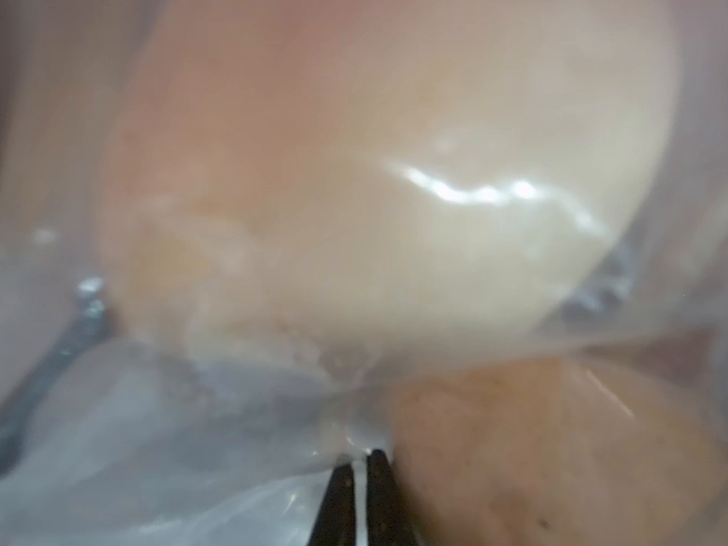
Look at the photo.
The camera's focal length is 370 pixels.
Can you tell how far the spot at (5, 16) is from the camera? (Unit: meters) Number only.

0.076

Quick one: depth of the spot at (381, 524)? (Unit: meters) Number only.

0.072

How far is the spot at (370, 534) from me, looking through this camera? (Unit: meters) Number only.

0.071

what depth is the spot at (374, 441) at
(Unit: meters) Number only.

0.095

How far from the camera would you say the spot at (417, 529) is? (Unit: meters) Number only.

0.080

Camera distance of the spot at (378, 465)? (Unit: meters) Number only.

0.088

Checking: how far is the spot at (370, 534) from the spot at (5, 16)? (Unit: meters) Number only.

0.124

